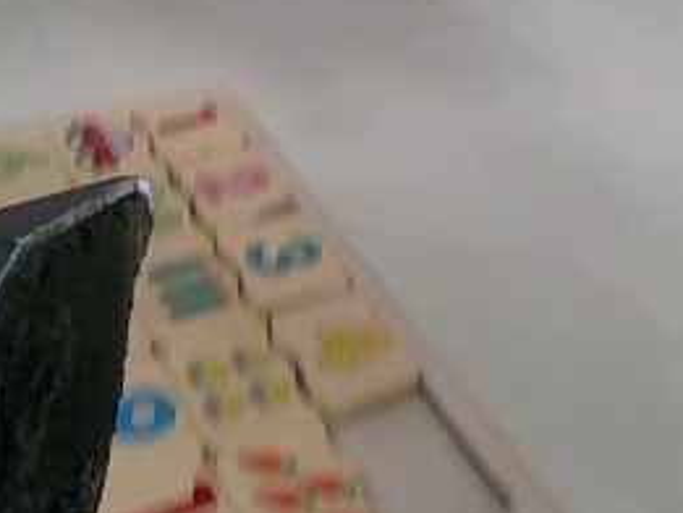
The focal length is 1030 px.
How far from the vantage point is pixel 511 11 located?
0.424m

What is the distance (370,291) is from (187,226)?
0.056m

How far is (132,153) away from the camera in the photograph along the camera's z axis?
31.9 cm

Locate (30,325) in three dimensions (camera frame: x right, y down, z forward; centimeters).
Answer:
(-2.3, 0.5, 7.7)

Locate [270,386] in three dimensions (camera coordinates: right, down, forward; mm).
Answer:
(-17, 31, 251)

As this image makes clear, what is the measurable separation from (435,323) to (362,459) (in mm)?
51

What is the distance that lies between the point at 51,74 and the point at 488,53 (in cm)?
16.4

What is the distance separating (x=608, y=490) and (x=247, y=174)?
142 mm

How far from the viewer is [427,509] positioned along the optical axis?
231 mm

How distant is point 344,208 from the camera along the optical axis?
1.026 ft

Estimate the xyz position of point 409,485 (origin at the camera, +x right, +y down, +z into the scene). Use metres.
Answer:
(0.016, 0.051, 0.235)

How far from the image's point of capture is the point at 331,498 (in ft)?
0.749

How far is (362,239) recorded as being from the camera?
30.2cm

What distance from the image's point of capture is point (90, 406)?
9.0cm

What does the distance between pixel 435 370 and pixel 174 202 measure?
0.094 m

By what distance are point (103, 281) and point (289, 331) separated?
174mm

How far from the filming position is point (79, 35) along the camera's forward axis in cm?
38.4

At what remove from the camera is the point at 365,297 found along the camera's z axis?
0.281m
